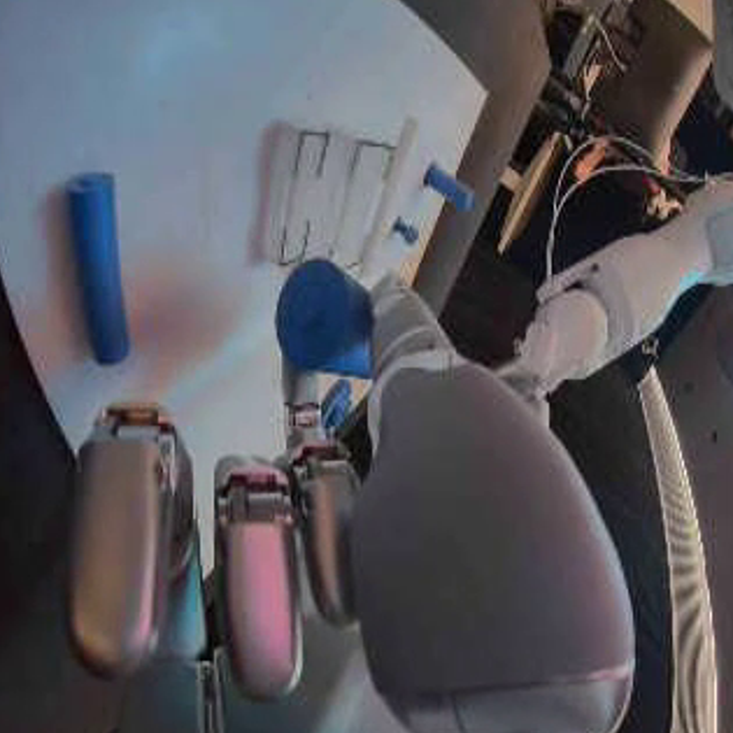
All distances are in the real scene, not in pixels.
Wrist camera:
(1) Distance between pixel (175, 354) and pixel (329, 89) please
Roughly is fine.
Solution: 0.12 m or so.
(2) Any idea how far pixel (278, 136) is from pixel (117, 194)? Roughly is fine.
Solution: Just about 0.07 m.
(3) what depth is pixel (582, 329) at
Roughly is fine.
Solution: Roughly 0.31 m.
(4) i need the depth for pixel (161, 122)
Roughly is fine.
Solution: It's 0.08 m away.
